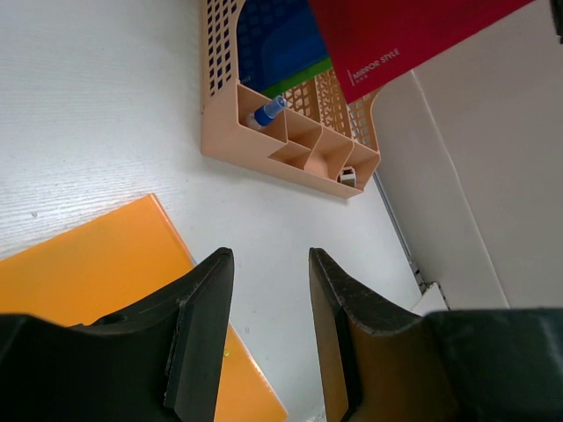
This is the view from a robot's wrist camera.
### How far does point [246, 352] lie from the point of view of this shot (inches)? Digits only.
16.5

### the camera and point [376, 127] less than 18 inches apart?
No.

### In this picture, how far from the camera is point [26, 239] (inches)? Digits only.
12.2

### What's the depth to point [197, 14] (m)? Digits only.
0.549

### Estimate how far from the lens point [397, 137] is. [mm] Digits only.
799

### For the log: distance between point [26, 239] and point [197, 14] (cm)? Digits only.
43.2

